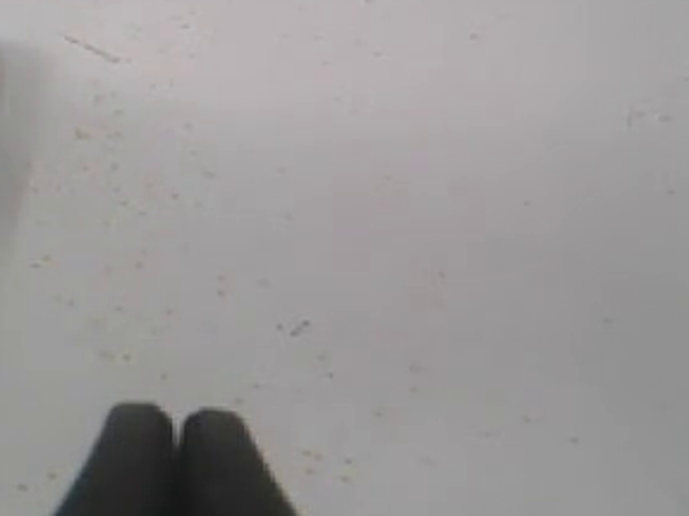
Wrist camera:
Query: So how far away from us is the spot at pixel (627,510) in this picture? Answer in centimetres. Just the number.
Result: 32.8
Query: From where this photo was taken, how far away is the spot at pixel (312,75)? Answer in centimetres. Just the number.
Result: 47.2
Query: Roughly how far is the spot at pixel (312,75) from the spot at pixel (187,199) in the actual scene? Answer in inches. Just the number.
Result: 3.5
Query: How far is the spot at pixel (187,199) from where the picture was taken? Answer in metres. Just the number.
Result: 0.412
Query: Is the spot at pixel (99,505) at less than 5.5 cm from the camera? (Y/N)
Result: N
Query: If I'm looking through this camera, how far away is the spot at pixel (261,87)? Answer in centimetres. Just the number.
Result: 46.5
